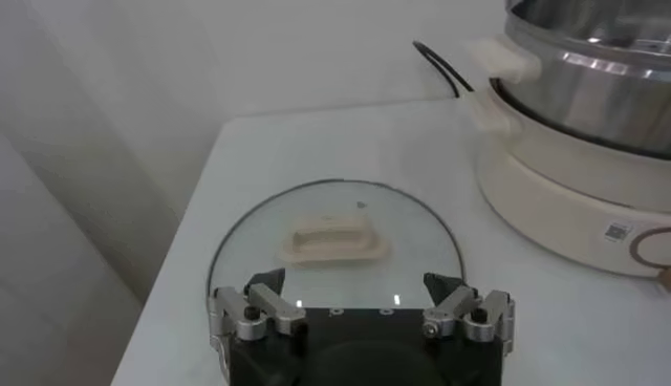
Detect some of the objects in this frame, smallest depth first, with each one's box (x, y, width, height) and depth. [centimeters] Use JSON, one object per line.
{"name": "metal steamer pot", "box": [495, 0, 176, 159], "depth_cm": 26.3}
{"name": "white electric cooker", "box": [468, 0, 203, 288], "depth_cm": 30.6}
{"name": "glass pot lid", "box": [207, 180, 255, 128], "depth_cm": 36.7}
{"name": "black power cord", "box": [413, 41, 61, 58], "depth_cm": 59.9}

